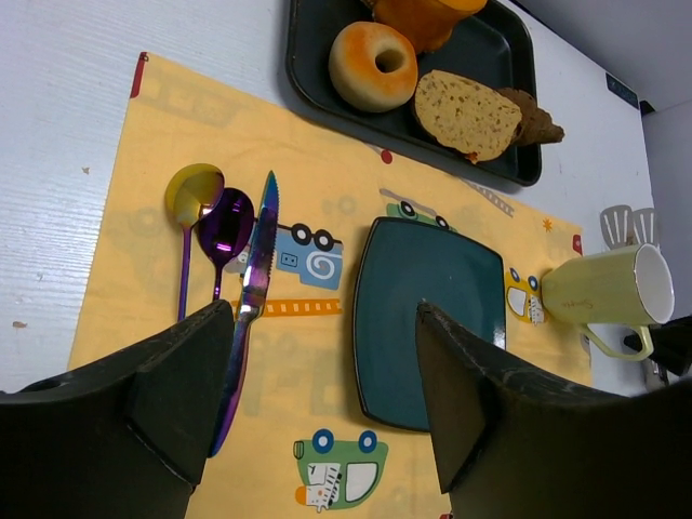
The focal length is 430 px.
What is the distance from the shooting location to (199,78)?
33.1 centimetres

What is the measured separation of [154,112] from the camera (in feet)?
1.010

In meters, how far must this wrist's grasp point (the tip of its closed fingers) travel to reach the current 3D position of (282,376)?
0.192

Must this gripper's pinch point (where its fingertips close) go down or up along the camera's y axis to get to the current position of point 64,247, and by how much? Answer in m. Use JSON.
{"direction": "up", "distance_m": 0.027}

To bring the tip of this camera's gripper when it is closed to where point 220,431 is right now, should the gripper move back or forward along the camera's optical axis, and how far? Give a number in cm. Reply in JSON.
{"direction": "forward", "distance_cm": 14.4}

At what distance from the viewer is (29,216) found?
25.8cm

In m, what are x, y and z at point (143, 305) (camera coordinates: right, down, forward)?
(-0.130, 0.028, 0.282)

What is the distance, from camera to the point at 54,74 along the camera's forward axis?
27.9 centimetres

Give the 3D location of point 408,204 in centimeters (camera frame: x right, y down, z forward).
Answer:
(7.0, -5.8, 42.1)

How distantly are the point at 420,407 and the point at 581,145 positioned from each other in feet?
1.640

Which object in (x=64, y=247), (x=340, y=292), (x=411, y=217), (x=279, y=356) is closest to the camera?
(x=64, y=247)

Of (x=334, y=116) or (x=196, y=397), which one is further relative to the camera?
(x=334, y=116)

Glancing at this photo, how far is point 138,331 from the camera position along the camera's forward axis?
0.912 feet

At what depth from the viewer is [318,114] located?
1.256ft

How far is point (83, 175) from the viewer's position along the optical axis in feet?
0.910

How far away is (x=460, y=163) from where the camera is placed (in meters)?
0.472

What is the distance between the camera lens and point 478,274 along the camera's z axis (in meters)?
0.431

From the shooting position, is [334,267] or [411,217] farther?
[411,217]

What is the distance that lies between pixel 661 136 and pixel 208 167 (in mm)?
871

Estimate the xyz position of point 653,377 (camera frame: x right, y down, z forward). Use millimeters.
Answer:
(469, 170, 622)

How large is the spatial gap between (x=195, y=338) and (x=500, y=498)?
78mm

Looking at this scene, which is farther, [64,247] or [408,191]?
[408,191]

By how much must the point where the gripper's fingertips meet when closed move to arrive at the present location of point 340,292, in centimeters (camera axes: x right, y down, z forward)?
(0.7, 0.8, 21.4)

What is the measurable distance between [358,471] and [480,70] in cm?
47.8

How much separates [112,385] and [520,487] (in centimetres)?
7.0

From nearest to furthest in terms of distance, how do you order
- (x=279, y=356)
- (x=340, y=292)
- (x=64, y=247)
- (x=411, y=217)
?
(x=64, y=247) → (x=279, y=356) → (x=340, y=292) → (x=411, y=217)

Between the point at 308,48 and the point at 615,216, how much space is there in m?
0.539
